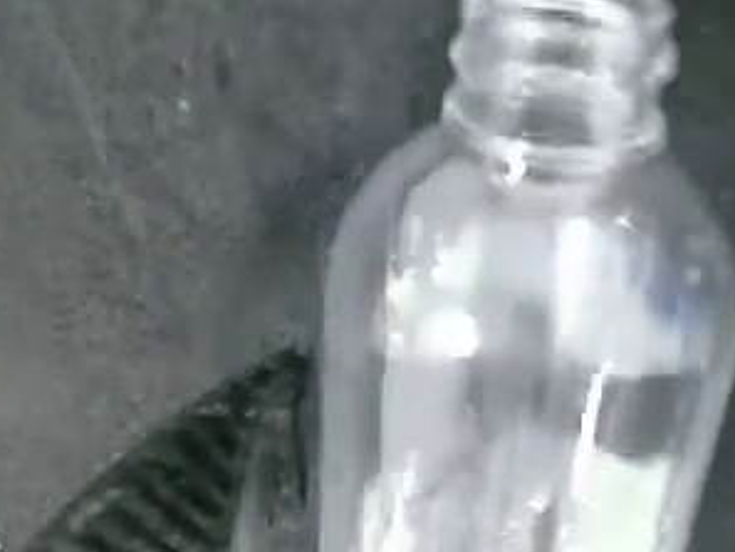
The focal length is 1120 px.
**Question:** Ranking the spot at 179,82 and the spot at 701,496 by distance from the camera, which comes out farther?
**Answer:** the spot at 701,496

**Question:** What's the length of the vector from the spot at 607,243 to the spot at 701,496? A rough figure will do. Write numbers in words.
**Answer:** five centimetres

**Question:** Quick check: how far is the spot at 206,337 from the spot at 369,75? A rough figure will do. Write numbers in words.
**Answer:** four centimetres

